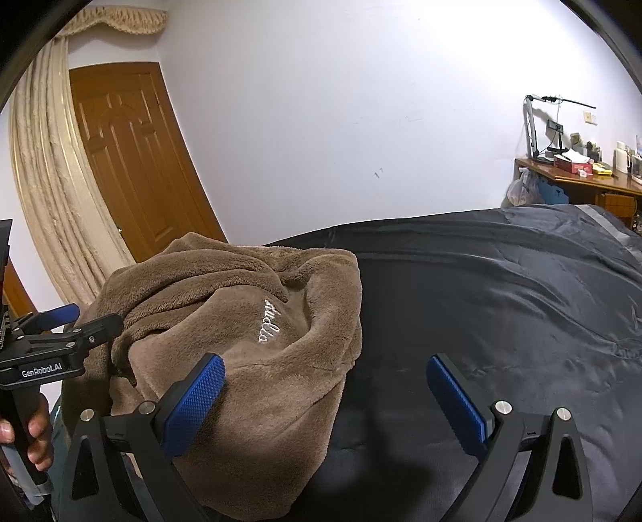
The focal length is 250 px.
Q: Please give distance of pixel (368, 433) from the dark sheet seen at (501, 305).
A: 17.4 centimetres
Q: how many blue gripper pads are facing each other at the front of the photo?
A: there are two blue pads facing each other.
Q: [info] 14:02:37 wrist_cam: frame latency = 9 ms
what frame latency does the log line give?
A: the log line gives a frame latency of 9 ms.
Q: What distance is the dark sheet seen at (501, 305) from the camera at?
A: 19.7 centimetres
Q: Camera distance of pixel (147, 150)?
A: 116.1 centimetres
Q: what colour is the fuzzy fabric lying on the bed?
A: brown
Q: How far is pixel (439, 257) from where the picture was taken?
A: 30.0 centimetres
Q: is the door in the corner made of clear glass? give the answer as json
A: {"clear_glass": false, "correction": "the door is brown and looks like panelled wood"}
